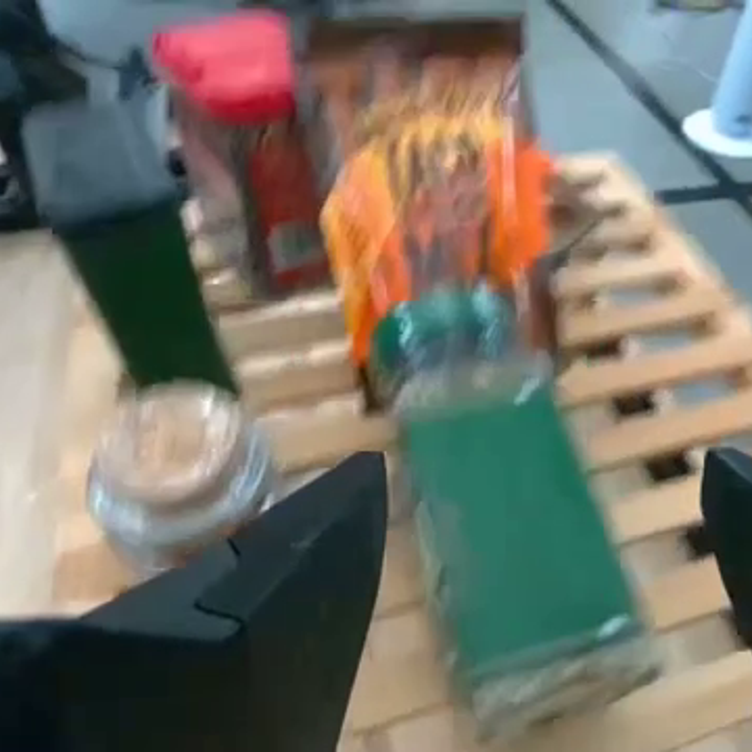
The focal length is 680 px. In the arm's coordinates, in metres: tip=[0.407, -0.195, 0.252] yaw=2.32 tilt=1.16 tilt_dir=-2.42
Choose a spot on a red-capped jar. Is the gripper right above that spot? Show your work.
Red-capped jar: pixel (247, 155)
Spot straight below the gripper: (513, 621)
Gap right in the image: about -0.082 m
Gap up in the image: about 0.135 m
Image right, in the arm's axes = (cos(yaw), sin(yaw)) = (cos(2.32), sin(2.32)) = (-0.681, 0.732)
Image up, in the arm's axes = (-sin(yaw), cos(yaw)) = (-0.732, -0.681)
Move = gap right * image right + gap up * image up = -0.082 * (-0.681, 0.732) + 0.135 * (-0.732, -0.681) = (-0.043, -0.152) m
Target = tip + move = (0.407, -0.195) + (-0.043, -0.152) = (0.364, -0.347) m
Length of the move = sqrt((-0.043)^2 + (-0.152)^2) = 0.158 m
Lined up (within 0.02 m)? 0.158 >= 0.02, so no
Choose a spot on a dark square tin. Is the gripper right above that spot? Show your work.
Dark square tin: pixel (132, 239)
Spot straight below the gripper: (513, 621)
Gap right in the image: about -0.096 m
Gap up in the image: about 0.078 m
Image right, in the arm's axes = (cos(yaw), sin(yaw)) = (cos(2.32), sin(2.32)) = (-0.681, 0.732)
Image up, in the arm's axes = (-sin(yaw), cos(yaw)) = (-0.732, -0.681)
Move = gap right * image right + gap up * image up = -0.096 * (-0.681, 0.732) + 0.078 * (-0.732, -0.681) = (0.008, -0.123) m
Target = tip + move = (0.407, -0.195) + (0.008, -0.123) = (0.415, -0.318) m
Length of the move = sqrt(0.008^2 + (-0.123)^2) = 0.123 m
Lined up (within 0.02 m)? 0.123 >= 0.02, so no
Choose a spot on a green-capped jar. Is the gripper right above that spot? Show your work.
Green-capped jar: pixel (508, 512)
Spot straight below the gripper: (513, 621)
Gap right in the image: about -0.002 m
Gap up in the image: about 0.023 m
Image right, in the arm's axes = (cos(yaw), sin(yaw)) = (cos(2.32), sin(2.32)) = (-0.681, 0.732)
Image up, in the arm's axes = (-sin(yaw), cos(yaw)) = (-0.732, -0.681)
Move = gap right * image right + gap up * image up = -0.002 * (-0.681, 0.732) + 0.023 * (-0.732, -0.681) = (-0.015, -0.017) m
Target = tip + move = (0.407, -0.195) + (-0.015, -0.017) = (0.392, -0.212) m
Length of the move = sqrt((-0.015)^2 + (-0.017)^2) = 0.023 m
Lined up (within 0.02 m)? 0.023 >= 0.02, so no
